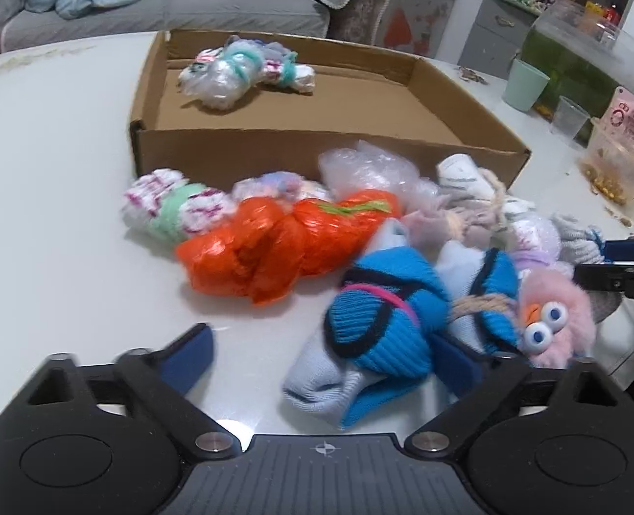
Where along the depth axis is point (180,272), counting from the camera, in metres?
around 0.179 m

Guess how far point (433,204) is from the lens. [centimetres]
around 22.0 cm

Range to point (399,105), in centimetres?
around 38.1 cm

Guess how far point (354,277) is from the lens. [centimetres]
around 15.1 cm

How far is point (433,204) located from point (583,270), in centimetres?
around 11.9 cm

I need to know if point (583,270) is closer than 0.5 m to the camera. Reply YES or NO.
YES

